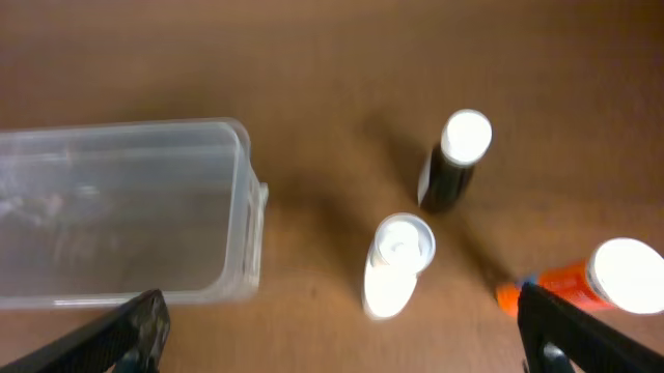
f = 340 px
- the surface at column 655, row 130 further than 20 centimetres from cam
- Yes.
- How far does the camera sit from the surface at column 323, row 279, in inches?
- 11.9 inches.
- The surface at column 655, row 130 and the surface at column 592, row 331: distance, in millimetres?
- 400 millimetres.
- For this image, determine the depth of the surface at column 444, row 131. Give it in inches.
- 9.2 inches.
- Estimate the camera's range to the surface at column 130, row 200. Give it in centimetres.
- 34.8 centimetres.
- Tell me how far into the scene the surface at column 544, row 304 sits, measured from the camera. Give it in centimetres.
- 7.8 centimetres.
